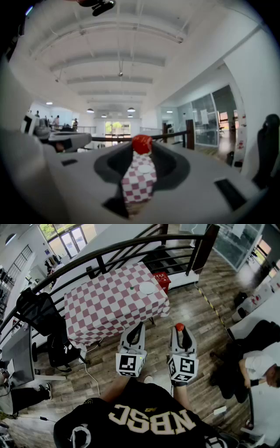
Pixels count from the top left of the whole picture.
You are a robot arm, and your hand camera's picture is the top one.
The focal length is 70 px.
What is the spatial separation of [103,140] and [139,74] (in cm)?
341.0

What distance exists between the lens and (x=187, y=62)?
1.27 meters

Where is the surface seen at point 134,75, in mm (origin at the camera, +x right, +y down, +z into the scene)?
(-383, -1903, 3391)

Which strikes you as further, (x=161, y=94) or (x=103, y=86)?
(x=103, y=86)

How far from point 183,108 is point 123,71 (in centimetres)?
410.5

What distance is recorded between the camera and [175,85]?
187.7 centimetres

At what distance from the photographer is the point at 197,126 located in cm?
282.4

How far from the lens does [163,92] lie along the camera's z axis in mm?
2627

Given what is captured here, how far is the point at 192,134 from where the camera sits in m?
1.35

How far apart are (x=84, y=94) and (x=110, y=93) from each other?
2215mm

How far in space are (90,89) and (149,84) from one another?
4.36m

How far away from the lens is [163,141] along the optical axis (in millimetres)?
2559

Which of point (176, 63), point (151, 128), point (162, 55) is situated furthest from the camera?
point (151, 128)

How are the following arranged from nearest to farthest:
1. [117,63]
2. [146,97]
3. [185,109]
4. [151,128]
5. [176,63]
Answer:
[176,63]
[117,63]
[185,109]
[151,128]
[146,97]

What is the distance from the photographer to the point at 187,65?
4.273 ft

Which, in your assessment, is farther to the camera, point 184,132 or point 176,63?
point 176,63

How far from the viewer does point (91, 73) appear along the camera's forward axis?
111.21 inches

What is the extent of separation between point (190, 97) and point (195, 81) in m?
2.39

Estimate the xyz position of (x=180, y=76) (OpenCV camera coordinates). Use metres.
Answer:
(1.125, -0.956, 1.596)

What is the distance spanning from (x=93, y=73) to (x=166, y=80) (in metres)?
3.69

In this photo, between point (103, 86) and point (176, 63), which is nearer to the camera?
point (176, 63)

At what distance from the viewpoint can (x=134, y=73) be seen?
320.8cm

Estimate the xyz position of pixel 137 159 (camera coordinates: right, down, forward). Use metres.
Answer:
(-0.062, 0.705, 0.813)
